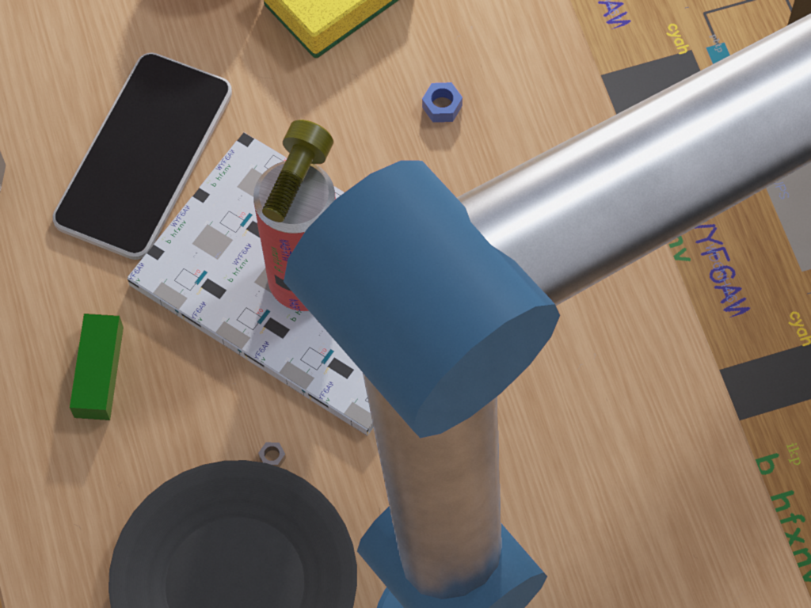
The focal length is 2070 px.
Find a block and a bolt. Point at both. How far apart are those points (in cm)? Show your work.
Block: pixel (97, 366), depth ≈ 142.1 cm
Bolt: pixel (302, 154), depth ≈ 131.8 cm
Offset in the image plane ≈ 20.2 cm
Depth offset = 142.1 - 131.8 = 10.3 cm
Total distance = √(offset in the image plane² + depth offset²) = √(20.2² + 10.3²) = 22.7 cm
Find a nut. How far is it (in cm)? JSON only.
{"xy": [272, 447], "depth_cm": 141.1}
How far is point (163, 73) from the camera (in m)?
1.529
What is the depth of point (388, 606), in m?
1.334
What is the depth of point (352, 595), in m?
1.354
